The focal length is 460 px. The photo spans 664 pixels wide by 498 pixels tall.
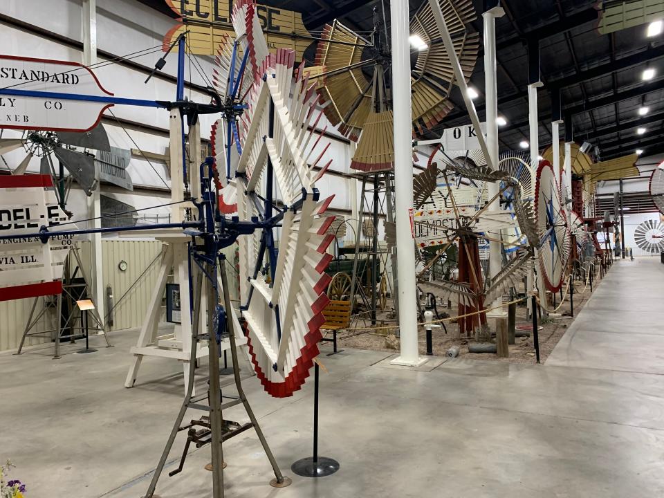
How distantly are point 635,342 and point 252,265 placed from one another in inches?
233

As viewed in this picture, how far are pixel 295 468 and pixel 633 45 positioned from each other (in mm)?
17029

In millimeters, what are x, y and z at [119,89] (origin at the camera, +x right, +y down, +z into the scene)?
(-4072, -3052, 8867)

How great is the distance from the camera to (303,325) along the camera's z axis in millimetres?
1688

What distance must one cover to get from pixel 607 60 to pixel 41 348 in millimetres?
17944

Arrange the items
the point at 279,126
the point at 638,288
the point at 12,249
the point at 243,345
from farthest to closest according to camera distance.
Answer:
1. the point at 638,288
2. the point at 243,345
3. the point at 12,249
4. the point at 279,126

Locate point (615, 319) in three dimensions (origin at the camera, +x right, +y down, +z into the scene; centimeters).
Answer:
(497, 124, 811)

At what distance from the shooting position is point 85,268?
8.20 m

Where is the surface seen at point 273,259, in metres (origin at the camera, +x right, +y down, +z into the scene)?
(-0.28, 0.05, 2.20)

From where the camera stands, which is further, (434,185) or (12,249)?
(434,185)

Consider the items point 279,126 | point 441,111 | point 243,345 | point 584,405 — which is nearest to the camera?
point 279,126

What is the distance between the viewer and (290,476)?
2762 millimetres

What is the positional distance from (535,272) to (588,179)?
19587 mm

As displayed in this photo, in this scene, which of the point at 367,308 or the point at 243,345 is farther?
the point at 367,308

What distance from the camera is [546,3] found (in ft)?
37.3

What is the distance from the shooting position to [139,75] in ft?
30.6

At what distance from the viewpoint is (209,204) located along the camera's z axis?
2.25 metres

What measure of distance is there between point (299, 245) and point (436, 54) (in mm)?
5668

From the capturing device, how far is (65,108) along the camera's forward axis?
115 inches

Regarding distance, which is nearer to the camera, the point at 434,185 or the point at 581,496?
the point at 581,496

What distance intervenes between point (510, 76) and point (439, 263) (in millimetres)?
7537

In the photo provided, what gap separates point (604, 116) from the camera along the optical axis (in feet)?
75.7

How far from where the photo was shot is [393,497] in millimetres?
2469
